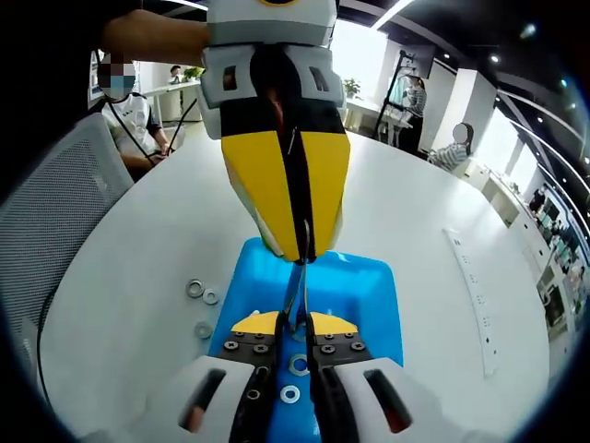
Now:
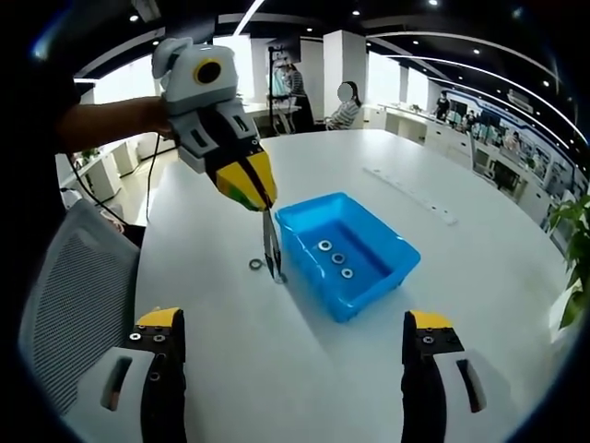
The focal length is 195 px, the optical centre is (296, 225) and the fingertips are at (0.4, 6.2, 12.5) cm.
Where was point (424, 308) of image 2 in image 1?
out of view
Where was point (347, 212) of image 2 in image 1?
[373, 294]
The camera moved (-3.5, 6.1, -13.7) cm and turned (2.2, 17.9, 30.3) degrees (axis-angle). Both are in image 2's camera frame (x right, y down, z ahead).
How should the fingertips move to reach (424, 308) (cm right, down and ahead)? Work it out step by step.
Match in image 1: out of view, so can't triangulate
Depth: about 19.4 cm
Right of the camera: about 16.5 cm
Down from the camera: about 10.6 cm
From the fingertips = (right, down, depth) - fingertips = (16.5, 10.6, 19.4) - (0.4, 6.2, 12.5) = (16.1, 4.4, 6.9) cm
Between the fingers? no
